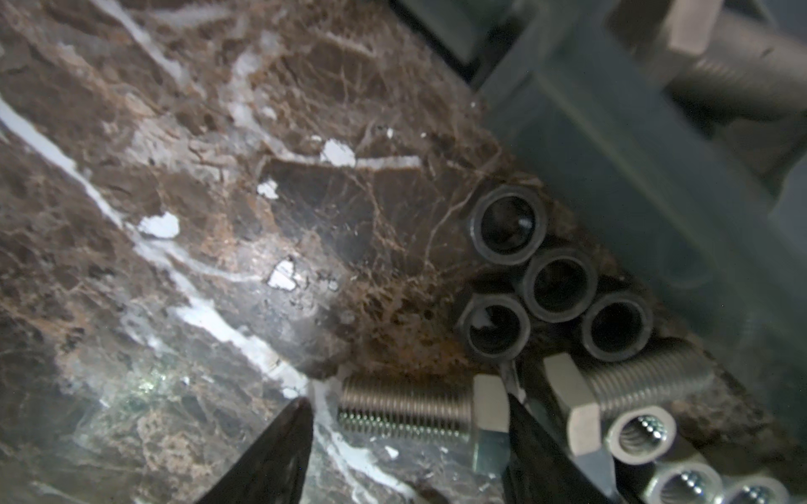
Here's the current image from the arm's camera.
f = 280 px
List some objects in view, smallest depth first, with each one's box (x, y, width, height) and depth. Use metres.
- silver metal nut: [610, 0, 113, 85], 0.053 m
- silver metal nut: [543, 353, 59, 103], 0.074 m
- silver hex bolt: [527, 339, 187, 117], 0.076 m
- silver hex bolt: [338, 374, 173, 101], 0.080 m
- silver metal nut: [468, 185, 80, 81], 0.081 m
- silver metal nut: [579, 290, 75, 72], 0.088 m
- silver metal nut: [513, 243, 86, 80], 0.089 m
- silver metal nut: [452, 285, 79, 79], 0.089 m
- silver metal nut: [604, 406, 73, 59], 0.096 m
- silver metal nut: [624, 437, 99, 67], 0.097 m

